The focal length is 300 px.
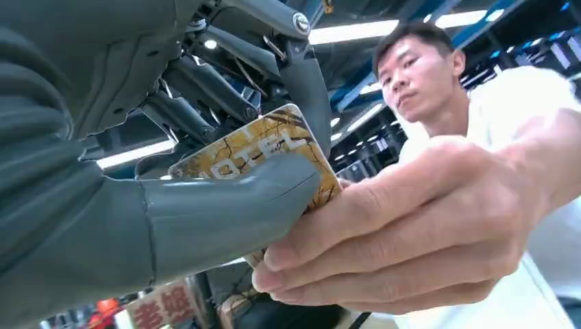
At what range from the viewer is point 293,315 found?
63.2 centimetres

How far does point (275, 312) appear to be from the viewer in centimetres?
62.8

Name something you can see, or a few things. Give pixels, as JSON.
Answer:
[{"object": "mottled yellow-brown plastic card", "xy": [274, 147]}]
